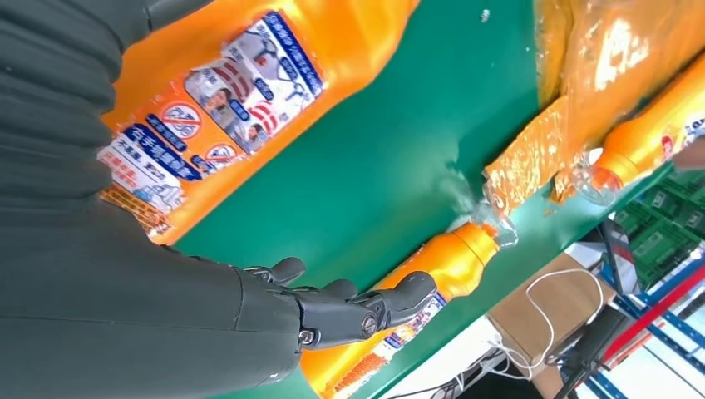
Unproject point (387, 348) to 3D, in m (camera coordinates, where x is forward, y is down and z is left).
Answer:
(0.397, 0.161, -0.040)

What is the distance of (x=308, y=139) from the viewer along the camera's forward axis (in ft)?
0.863

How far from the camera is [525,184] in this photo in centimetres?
41.8

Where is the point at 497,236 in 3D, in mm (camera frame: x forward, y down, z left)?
(406, 37, -167)

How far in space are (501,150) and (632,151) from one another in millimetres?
201

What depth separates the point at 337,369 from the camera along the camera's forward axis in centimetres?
38.8

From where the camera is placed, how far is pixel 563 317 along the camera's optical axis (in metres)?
0.672

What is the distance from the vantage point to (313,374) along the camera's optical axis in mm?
387

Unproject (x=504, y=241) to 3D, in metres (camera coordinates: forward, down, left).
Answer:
(0.408, 0.043, -0.175)

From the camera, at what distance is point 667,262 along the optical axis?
2046mm

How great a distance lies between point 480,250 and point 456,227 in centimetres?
5.4

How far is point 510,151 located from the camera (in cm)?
36.9

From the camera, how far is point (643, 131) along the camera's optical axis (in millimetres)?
445

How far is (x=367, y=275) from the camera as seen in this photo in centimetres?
40.9
